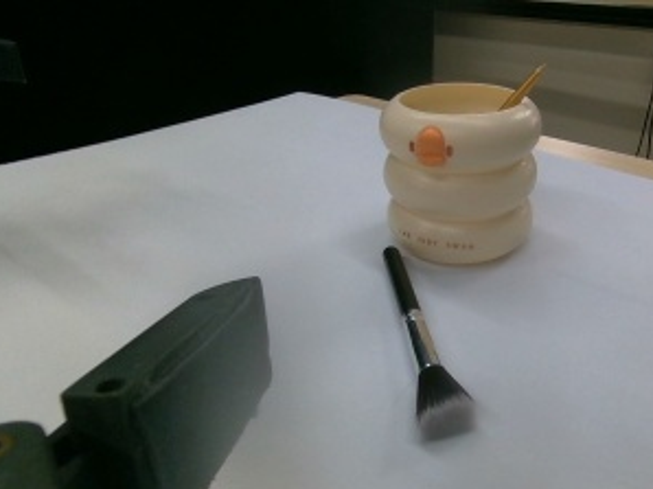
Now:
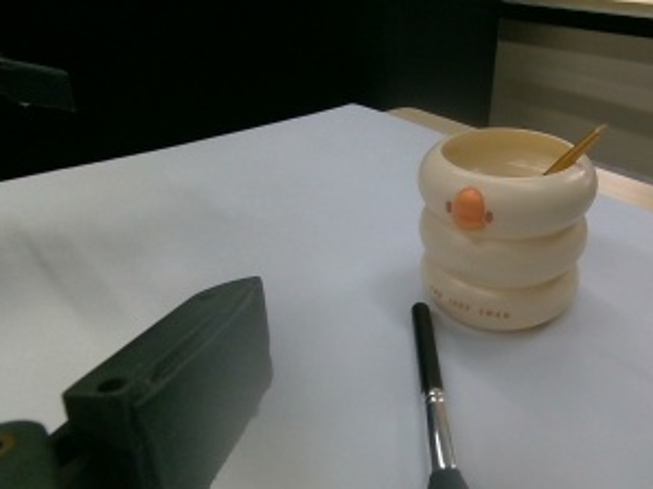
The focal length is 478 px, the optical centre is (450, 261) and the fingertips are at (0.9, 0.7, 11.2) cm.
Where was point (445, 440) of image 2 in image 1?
[427, 346]
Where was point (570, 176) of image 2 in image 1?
[518, 114]
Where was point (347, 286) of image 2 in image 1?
[318, 242]
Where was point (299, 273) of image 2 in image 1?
[269, 236]
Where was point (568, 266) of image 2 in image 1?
[522, 199]
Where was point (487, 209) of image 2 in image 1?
[447, 143]
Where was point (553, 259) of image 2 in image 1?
[508, 191]
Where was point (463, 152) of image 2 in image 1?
[420, 100]
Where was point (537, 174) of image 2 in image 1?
[489, 112]
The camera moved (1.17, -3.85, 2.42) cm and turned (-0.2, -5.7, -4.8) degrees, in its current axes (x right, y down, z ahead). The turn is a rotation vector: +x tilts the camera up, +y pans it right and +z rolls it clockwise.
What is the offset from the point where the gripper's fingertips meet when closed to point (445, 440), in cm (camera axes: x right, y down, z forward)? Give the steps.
Same point in image 1: (427, 346)
Lens distortion: small
With the camera's turn undone = (427, 346) rotated by (0.2, 5.7, 4.8) degrees = (468, 344)
Shift in y = 344 − 440 = -96 px
Pixels from centre = 344 − 261 = 83 px
Depth = (focal length × move down − pixels from centre × move ahead) ÷ shift = (478 × (-3.85) − 83 × 2.42) ÷ (-96) = (-1840.3 − 200.86) ÷ (-96) = -2041.16 ÷ (-96) = 21.3 cm
Right of the camera = (x − centre x) × depth ÷ focal length = (445 − 450) × 21.3 ÷ 478 = -0.2 cm
Down from the camera = (y − centre y) × depth ÷ focal length = (440 − 261) × 21.3 ÷ 478 = 8.0 cm
Offset = (right, down, depth) − fingertips = (-0.2, 8.0, 21.3) − (0.9, 0.7, 11.2) = (-1.1, 7.3, 10.1) cm
Between the fingers? no
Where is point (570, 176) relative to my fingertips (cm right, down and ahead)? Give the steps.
Same point in image 1: (518, 114)
Lens distortion: small
With the camera's turn undone = (518, 114) rotated by (0.2, 5.7, 4.8) degrees = (580, 117)
Shift in y = 117 − 176 = -59 px
Pixels from centre = 117 − 261 = -144 px
Depth = (focal length × move down − pixels from centre × move ahead) ÷ shift = (478 × (-3.85) − (-144) × 2.42) ÷ (-59) = (-1840.3 − (-348.48)) ÷ (-59) = -1491.82 ÷ (-59) = 25.3 cm
Right of the camera = (x − centre x) × depth ÷ focal length = (570 − 450) × 25.3 ÷ 478 = 6.4 cm
Down from the camera = (y − centre y) × depth ÷ focal length = (176 − 261) × 25.3 ÷ 478 = -4.5 cm
Offset = (right, down, depth) − fingertips = (6.4, -4.5, 25.3) − (0.9, 0.7, 11.2) = (5.5, -5.2, 14.1) cm
Between the fingers? no
